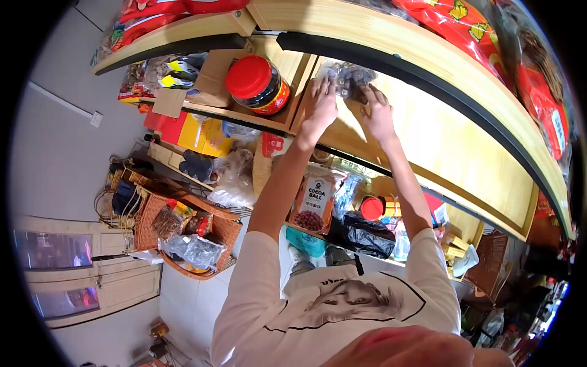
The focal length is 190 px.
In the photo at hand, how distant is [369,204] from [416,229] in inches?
14.00

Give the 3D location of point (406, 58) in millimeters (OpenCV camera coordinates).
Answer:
(132, -154, 162)

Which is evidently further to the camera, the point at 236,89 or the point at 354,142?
the point at 354,142

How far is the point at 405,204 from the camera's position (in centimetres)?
38.9

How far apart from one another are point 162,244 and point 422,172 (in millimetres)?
1352

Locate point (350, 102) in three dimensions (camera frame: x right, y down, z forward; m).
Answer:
(0.156, -0.244, 0.510)

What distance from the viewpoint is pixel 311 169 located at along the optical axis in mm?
853

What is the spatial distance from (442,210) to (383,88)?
744 mm

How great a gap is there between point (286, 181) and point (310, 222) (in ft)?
1.636

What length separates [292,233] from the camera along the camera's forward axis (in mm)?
1436

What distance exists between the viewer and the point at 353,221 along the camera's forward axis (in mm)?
867

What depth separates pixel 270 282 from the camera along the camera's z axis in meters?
0.270

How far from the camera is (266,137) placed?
83.4cm

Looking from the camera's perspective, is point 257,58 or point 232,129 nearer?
point 257,58

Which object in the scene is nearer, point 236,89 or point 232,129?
point 236,89

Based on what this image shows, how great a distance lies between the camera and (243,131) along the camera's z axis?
0.834m

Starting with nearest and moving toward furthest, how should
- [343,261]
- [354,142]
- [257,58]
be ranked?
[257,58]
[354,142]
[343,261]

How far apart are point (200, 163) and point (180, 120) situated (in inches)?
9.98

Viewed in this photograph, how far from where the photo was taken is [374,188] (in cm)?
87.2

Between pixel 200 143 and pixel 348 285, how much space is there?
2.527 ft

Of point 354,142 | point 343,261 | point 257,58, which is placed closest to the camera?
point 257,58

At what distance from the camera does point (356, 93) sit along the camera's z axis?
49.5 cm

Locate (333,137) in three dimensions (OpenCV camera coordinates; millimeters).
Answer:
(106, -141, 542)
